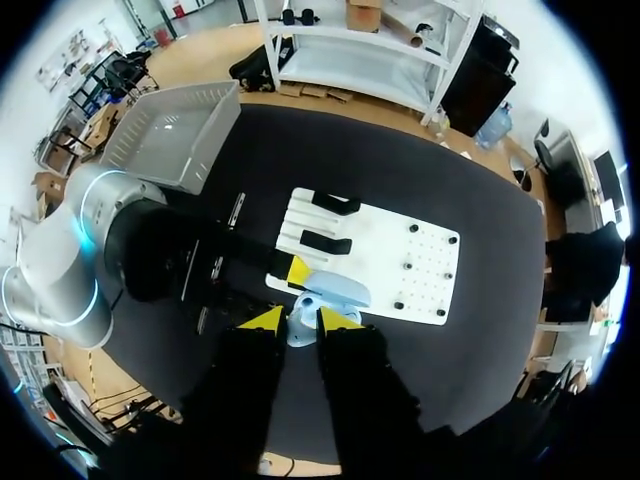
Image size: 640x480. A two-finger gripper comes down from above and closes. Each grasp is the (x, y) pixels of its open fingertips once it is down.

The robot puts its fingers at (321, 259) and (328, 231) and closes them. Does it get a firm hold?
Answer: Yes

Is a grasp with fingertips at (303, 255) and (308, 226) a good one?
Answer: Yes

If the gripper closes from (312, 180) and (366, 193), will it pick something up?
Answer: No

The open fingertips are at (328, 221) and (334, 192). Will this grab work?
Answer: Yes

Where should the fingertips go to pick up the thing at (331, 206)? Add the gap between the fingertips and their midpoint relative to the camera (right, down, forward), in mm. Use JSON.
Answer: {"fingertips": [[308, 196], [362, 209]], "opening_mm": 84, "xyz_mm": [41, -45, 312]}

